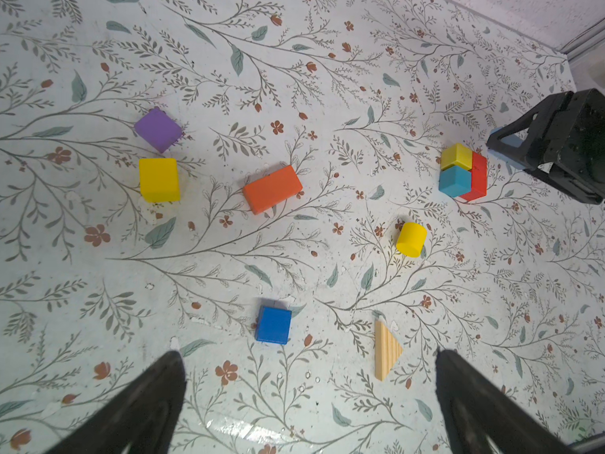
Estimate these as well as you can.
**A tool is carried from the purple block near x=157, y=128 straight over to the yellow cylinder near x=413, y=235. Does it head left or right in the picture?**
right

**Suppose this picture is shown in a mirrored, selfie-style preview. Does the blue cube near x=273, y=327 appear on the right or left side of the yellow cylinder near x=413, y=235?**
right

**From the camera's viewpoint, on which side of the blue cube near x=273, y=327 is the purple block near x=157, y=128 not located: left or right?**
right

